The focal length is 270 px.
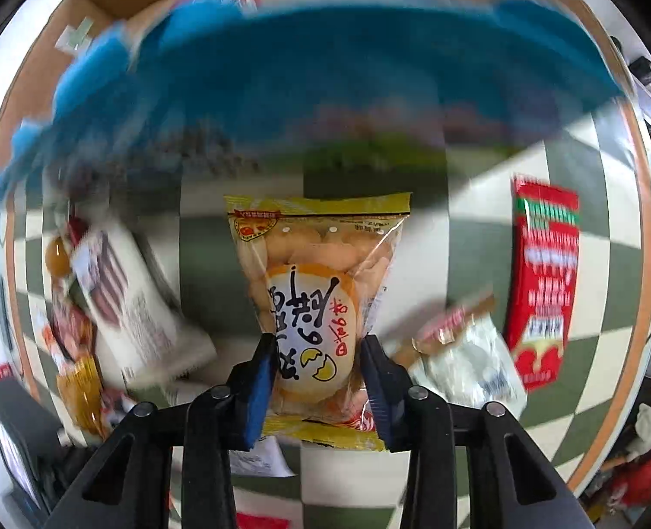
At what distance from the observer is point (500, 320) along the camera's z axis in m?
0.146

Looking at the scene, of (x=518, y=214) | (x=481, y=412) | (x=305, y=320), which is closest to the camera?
(x=481, y=412)

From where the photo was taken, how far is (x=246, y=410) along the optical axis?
68 mm

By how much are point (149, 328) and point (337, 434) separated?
0.486 feet

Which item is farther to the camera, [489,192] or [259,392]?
[489,192]

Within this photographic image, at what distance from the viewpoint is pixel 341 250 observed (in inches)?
4.16

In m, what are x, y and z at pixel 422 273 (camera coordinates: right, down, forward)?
(0.057, 0.005, 0.150)

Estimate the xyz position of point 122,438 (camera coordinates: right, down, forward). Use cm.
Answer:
(-5.6, 4.9, 4.6)

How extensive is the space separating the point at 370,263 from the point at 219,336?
11.9cm

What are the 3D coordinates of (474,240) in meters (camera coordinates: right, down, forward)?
(0.091, -0.015, 0.145)

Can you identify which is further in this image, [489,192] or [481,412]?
[489,192]

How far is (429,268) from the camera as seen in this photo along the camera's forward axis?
149mm

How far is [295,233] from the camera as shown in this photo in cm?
10.8

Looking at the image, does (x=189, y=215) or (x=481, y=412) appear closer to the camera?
(x=481, y=412)

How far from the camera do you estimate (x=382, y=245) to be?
10.8 centimetres

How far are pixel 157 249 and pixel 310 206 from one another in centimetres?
13.4

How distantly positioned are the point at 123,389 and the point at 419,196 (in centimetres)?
30.1

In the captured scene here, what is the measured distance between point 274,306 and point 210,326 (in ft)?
0.298

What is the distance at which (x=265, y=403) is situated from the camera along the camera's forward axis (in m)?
0.084

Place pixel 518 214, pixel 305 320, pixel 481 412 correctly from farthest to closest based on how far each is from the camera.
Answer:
pixel 518 214 → pixel 305 320 → pixel 481 412

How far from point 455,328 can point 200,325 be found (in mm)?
167

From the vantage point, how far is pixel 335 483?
0.537 ft

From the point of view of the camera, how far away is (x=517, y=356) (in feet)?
0.465
